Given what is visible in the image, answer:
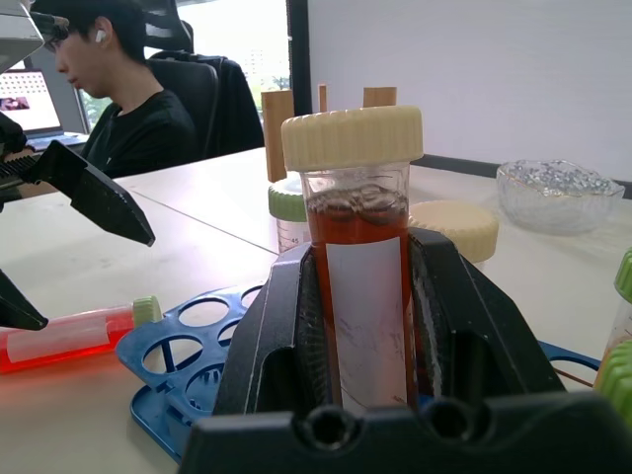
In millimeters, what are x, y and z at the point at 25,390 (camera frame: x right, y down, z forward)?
(-152, 82, 204)

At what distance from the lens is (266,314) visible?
7.1cm

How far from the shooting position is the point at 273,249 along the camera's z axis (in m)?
0.39

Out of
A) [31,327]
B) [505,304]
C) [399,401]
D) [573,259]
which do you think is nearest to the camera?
[505,304]

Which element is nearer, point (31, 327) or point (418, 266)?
point (418, 266)

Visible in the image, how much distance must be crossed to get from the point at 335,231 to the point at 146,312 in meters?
0.18

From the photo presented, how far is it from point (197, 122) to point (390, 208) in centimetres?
98.8

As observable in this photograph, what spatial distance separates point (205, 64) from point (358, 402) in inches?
40.67

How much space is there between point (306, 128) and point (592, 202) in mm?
433

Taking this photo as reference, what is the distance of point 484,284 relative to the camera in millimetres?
71

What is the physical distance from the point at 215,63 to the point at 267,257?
2.669 ft

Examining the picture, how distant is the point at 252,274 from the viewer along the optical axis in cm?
34.2

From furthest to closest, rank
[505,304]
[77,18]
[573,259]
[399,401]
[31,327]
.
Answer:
[77,18] > [573,259] > [31,327] > [399,401] > [505,304]

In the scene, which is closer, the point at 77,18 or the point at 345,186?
the point at 345,186

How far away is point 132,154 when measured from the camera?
0.86 metres

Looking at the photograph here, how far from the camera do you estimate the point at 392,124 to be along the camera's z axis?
77mm

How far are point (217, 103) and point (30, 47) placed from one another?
87.4 cm

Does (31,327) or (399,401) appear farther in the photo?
(31,327)

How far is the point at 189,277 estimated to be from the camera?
13.11 inches

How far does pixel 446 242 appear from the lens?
0.279 ft

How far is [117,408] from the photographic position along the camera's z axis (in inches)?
7.63

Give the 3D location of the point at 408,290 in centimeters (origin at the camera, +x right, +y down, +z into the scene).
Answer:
(2.3, 1.3, 9.1)

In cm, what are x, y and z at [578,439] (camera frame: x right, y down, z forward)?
(3.3, 2.5, 4.8)
